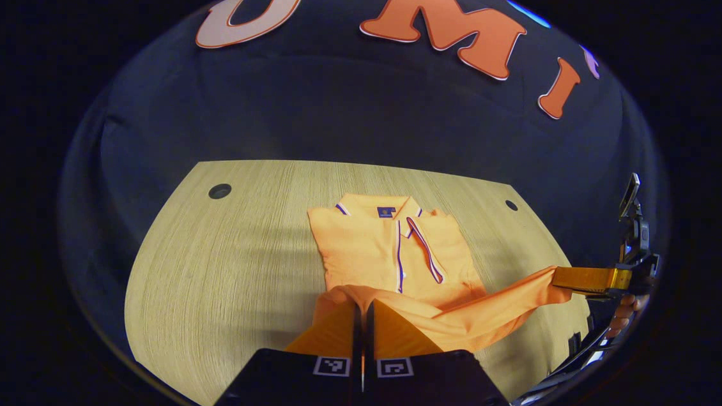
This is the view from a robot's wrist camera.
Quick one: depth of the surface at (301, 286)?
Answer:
I'd estimate 269mm.
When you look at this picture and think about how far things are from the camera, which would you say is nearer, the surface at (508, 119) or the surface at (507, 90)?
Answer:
Looks like the surface at (507, 90).
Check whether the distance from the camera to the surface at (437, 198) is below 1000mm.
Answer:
yes
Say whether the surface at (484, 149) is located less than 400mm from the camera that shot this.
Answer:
no
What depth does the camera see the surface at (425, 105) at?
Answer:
Maybe 423mm.
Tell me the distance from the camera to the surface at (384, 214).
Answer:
420mm, roughly.
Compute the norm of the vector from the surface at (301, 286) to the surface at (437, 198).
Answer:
Looks like 405mm.
